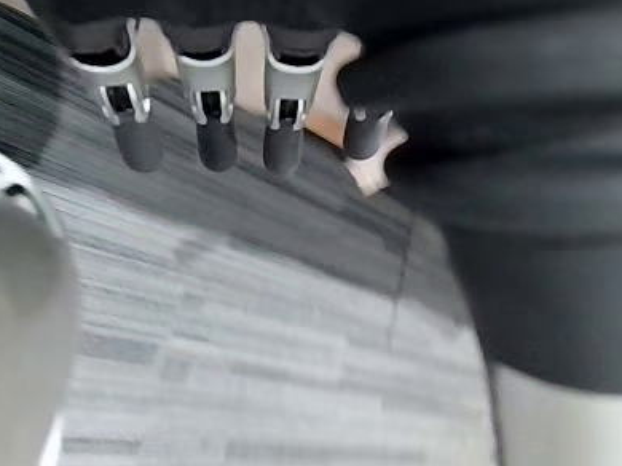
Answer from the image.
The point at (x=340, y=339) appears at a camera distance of 82.0 cm.
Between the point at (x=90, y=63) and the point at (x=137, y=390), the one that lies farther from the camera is the point at (x=137, y=390).
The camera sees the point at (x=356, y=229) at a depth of 82.5 cm.
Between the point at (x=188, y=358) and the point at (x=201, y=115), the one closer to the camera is the point at (x=201, y=115).
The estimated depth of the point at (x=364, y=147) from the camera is 19.7 cm.
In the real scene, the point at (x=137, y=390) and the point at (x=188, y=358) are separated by 7.7 cm, point to point.
